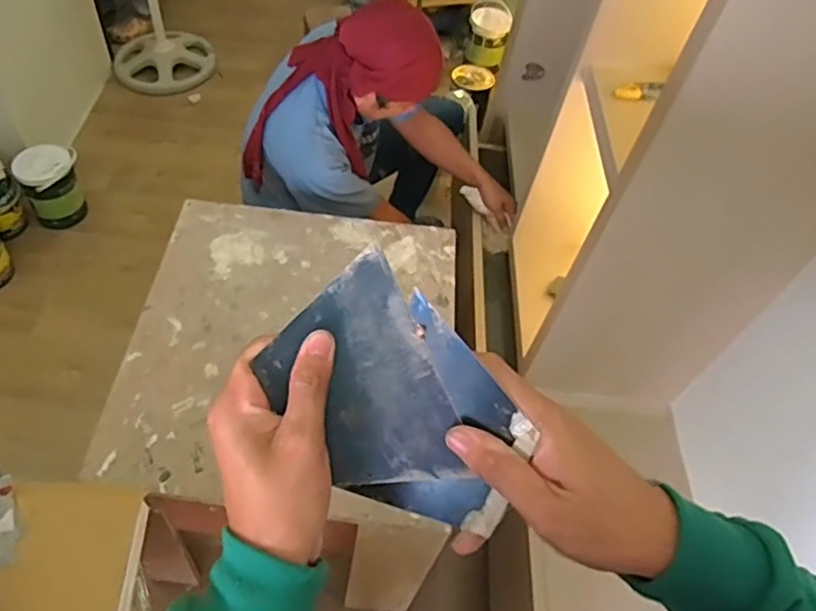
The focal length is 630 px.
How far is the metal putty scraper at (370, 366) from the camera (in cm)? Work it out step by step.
Edge pixels: (363, 251), (464, 475)
Physical size parallel to the image plane ≈ 14.3 cm
Size in pixels = √((464 − 363)² + (475 − 251)²) = 246 px
Depth = focal length × physical size / size in pixels = 630 × 14.3 / 246 = 36.6 cm
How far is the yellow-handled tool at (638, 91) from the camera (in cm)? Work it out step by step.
Edge pixels: (613, 92), (661, 91)
Physical size parallel to the image plane ≈ 7.6 cm
Size in pixels = √((661 − 613)² + (92 − 91)²) = 48 px
Depth = focal length × physical size / size in pixels = 630 × 7.6 / 48 = 99.8 cm
